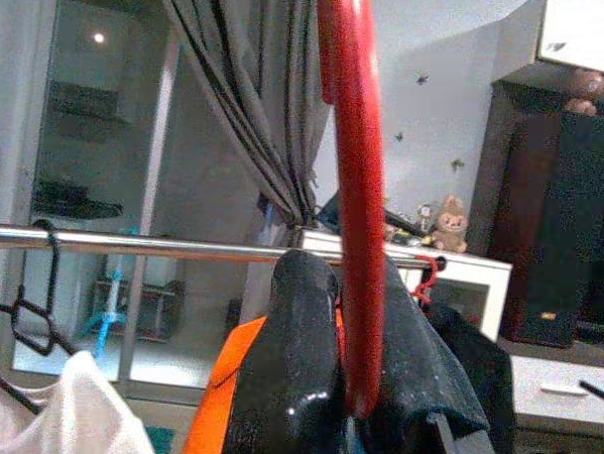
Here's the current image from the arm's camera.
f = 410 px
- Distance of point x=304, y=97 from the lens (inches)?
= 49.9
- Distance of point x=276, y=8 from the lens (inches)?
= 48.4
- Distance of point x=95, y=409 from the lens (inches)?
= 13.1
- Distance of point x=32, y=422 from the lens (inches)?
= 13.3
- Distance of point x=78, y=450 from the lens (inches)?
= 12.4
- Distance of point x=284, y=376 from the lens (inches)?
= 2.3
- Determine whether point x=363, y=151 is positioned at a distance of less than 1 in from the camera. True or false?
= False.
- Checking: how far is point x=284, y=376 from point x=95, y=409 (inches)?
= 13.6
